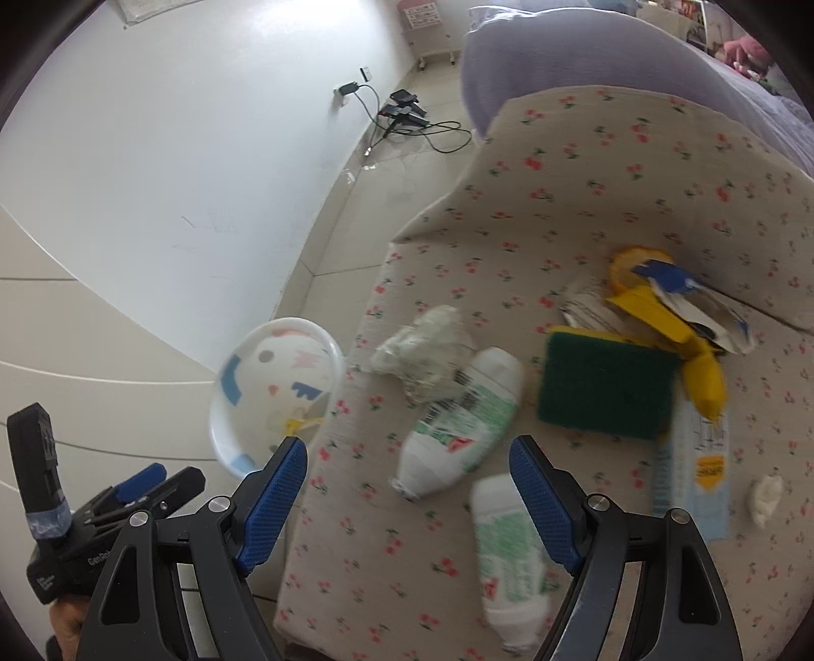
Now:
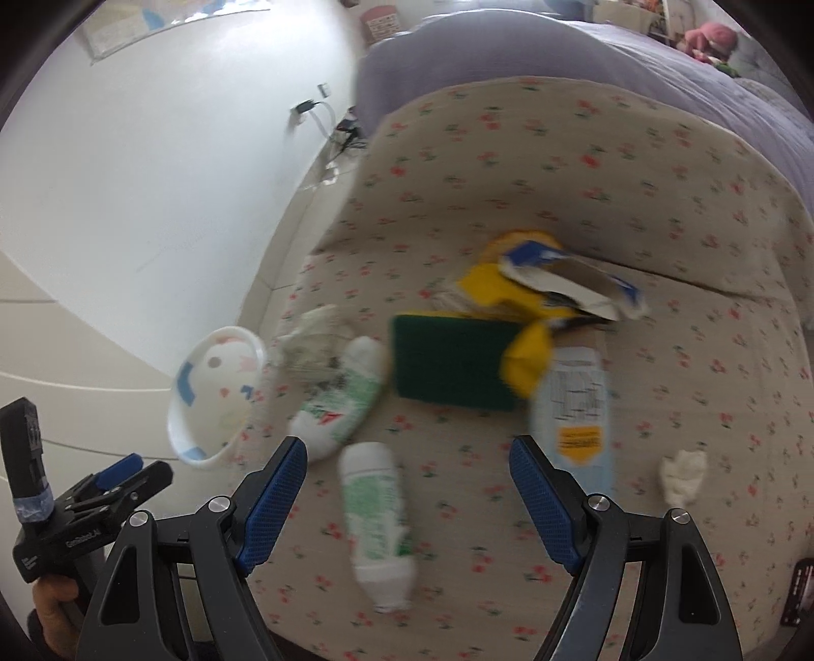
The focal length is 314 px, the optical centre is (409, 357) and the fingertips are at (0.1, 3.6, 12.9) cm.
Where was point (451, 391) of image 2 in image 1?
[601, 418]
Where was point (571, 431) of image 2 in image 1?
[704, 461]
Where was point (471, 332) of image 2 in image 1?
[635, 359]
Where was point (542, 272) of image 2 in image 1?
[683, 301]
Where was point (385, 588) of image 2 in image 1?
[524, 628]
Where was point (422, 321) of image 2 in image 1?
[583, 342]
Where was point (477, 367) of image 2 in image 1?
[636, 397]
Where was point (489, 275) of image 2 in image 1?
[652, 301]
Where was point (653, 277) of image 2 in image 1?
[747, 309]
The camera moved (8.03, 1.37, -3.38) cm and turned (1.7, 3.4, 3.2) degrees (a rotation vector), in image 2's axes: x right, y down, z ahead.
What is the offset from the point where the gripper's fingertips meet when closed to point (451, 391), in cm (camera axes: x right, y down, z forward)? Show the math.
Match in image 1: (601, 418)
Lens distortion: too large to triangulate
Depth by eye ~ 20.0 cm
Right of the camera = (x - centre x) * depth / focal length = (451 - 409) * 20.0 / 314 = 2.7 cm
Down from the camera = (y - centre y) * depth / focal length = (391 - 357) * 20.0 / 314 = 2.2 cm
From the fingertips = (right, down, depth) - fingertips = (2.7, 2.2, 20.0) - (0.1, 3.6, 12.9) = (2.6, -1.4, 7.1) cm
Is that point where the fingertips would close? no
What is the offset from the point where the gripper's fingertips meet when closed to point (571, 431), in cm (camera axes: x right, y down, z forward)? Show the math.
Match in image 1: (704, 461)
Lens distortion: too large to triangulate
Depth by eye ~ 15.9 cm
Right of the camera ~ 9.3 cm
Down from the camera ~ 4.2 cm
From the fingertips = (right, down, depth) - fingertips = (9.3, 4.2, 15.9) - (0.1, 3.6, 12.9) = (9.2, 0.6, 3.0) cm
Is that point where the fingertips would close? no
